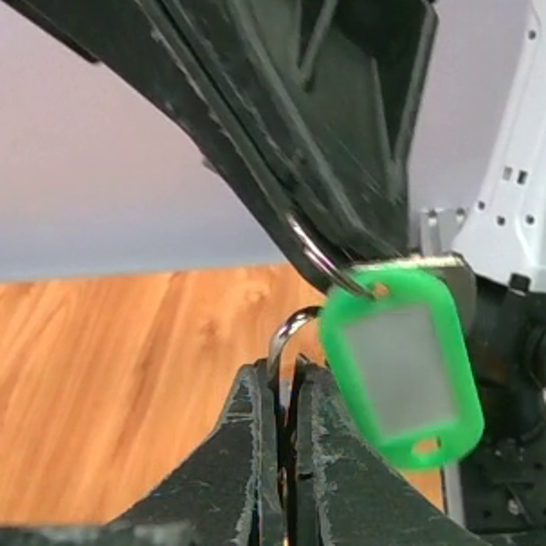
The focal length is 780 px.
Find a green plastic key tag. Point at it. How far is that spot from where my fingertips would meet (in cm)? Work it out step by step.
Where the fingertips would meet: pixel (287, 383), depth ≈ 14.9 cm
Green plastic key tag: pixel (390, 334), depth ≈ 11.7 cm
Forward = object depth - fingertip depth = 11.7 - 14.9 = -3.2 cm
Right of the fingertips ≈ 1.6 cm
Down from the fingertips ≈ -1.1 cm
Total distance = √(forward² + right² + down²) = √((-3.2)² + 1.6² + (-1.1)²) = 3.7 cm
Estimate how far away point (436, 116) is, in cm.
78.6
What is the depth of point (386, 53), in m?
0.166
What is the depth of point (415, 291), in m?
0.116
